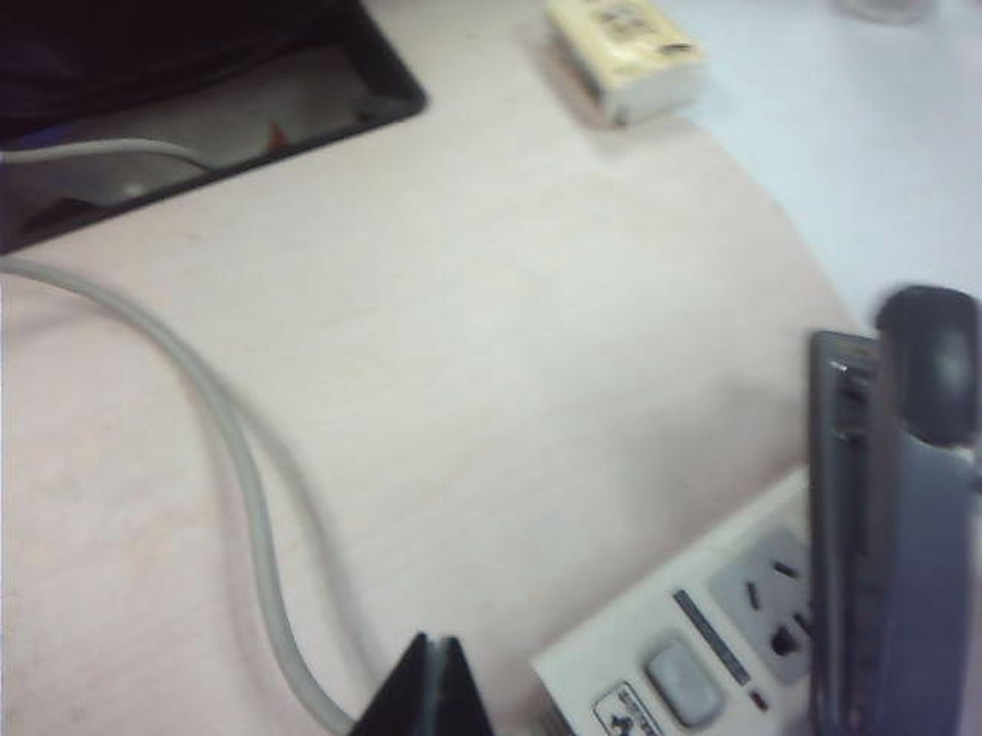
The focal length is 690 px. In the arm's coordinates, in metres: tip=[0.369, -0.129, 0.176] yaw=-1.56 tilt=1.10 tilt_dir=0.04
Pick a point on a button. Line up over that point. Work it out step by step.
Button: pixel (685, 684)
Going straight down, the gripper lands: below the picture
Gap right in the picture ≈ 0.054 m
Gap up in the picture ≈ 0.015 m
Picture right, in the arm's axes = (cos(yaw), sin(yaw)) = (cos(-1.56), sin(-1.56)) = (0.011, -1.000)
Picture up, in the arm's axes = (-sin(yaw), cos(yaw)) = (1.000, 0.011)
Move = gap right · picture right + gap up · picture up = 0.054 · (0.011, -1.000) + 0.015 · (1.000, 0.011) = (0.016, -0.054) m
New position = tip + move = (0.369, -0.129) + (0.016, -0.054) = (0.385, -0.183) m
Length of the move = √(0.016² + (-0.054)²) = 0.056 m
Lined up already (within 0.02 m)? 0.056 ≥ 0.02, so no
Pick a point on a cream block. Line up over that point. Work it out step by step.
Cream block: pixel (626, 54)
Going straight down, the gripper lands: below the picture
Gap right in the picture ≈ 0.058 m
Gap up in the picture ≈ 0.297 m
Picture right, in the arm's axes = (cos(yaw), sin(yaw)) = (cos(-1.56), sin(-1.56)) = (0.011, -1.000)
Picture up, in the arm's axes = (-sin(yaw), cos(yaw)) = (1.000, 0.011)
Move = gap right · picture right + gap up · picture up = 0.058 · (0.011, -1.000) + 0.297 · (1.000, 0.011) = (0.298, -0.055) m
New position = tip + move = (0.369, -0.129) + (0.298, -0.055) = (0.667, -0.184) m
Length of the move = √(0.298² + (-0.055)²) = 0.303 m
Lined up already (within 0.02 m)? 0.303 ≥ 0.02, so no
